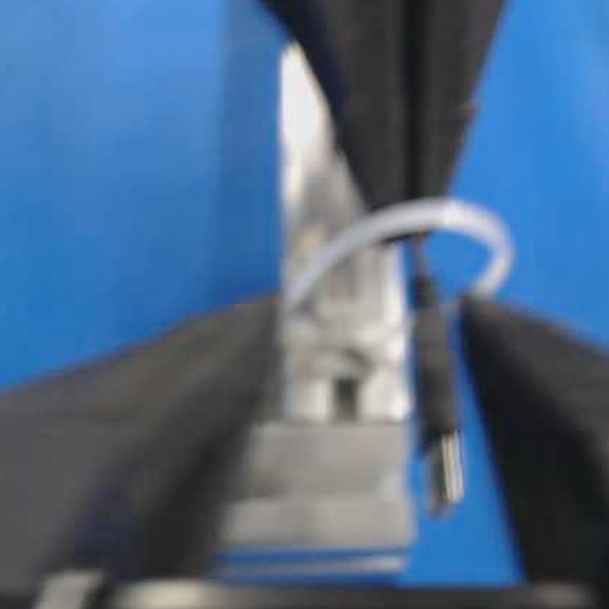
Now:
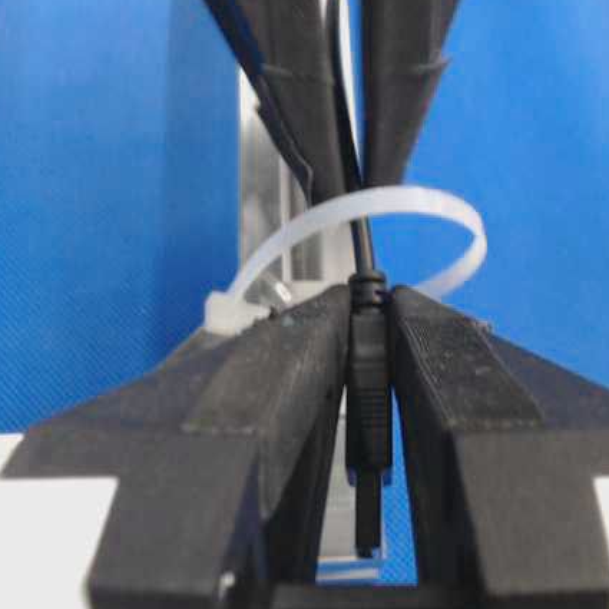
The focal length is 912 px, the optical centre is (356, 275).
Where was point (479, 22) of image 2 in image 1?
[499, 100]
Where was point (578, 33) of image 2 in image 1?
[586, 111]
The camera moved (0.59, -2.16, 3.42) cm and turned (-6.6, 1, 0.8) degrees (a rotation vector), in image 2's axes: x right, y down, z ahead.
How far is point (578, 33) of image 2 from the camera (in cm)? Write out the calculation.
In image 1: (586, 111)
Lens distortion: small
With the camera's turn undone = (586, 111) rotated by (6.6, -1, -0.8) degrees = (572, -2)
Parallax in y = -2 - 33 = -35 px
Pixels from centre = -2 - 275 = -277 px
Depth = (focal length * move down - pixels from centre * move ahead) / parallax = (912 * (-2.16) - (-277) * 3.42) / (-35) = (-1969.92 - (-947.34)) / (-35) = -1022.58 / (-35) = 29.2 cm
